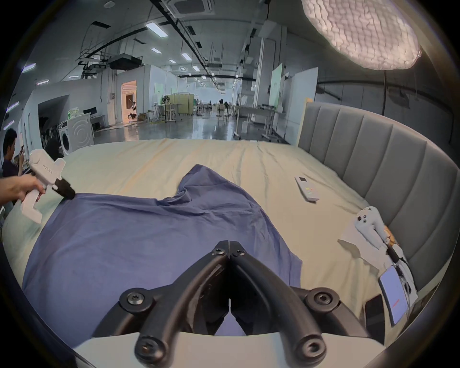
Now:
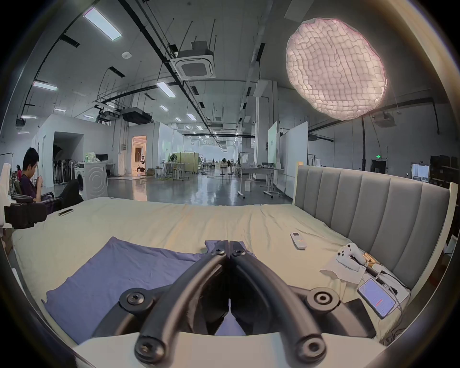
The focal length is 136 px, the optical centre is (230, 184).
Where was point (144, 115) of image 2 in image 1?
[133, 60]
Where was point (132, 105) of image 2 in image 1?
[120, 52]
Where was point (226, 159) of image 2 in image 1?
[223, 101]
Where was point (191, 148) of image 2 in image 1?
[186, 90]
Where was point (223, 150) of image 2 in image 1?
[221, 92]
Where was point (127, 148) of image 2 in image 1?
[116, 97]
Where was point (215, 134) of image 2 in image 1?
[212, 75]
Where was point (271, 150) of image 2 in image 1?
[273, 93]
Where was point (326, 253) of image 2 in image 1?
[343, 215]
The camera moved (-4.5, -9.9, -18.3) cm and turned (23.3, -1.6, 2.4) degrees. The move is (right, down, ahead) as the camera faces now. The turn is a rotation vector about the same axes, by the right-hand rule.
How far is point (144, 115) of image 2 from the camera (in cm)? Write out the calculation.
Match in image 1: (133, 60)
Lens distortion: too large to triangulate
Estimated depth ≈ 554.5 cm
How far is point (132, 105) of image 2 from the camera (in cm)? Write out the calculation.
Match in image 1: (120, 52)
Lens distortion: too large to triangulate
Estimated depth ≈ 526.9 cm
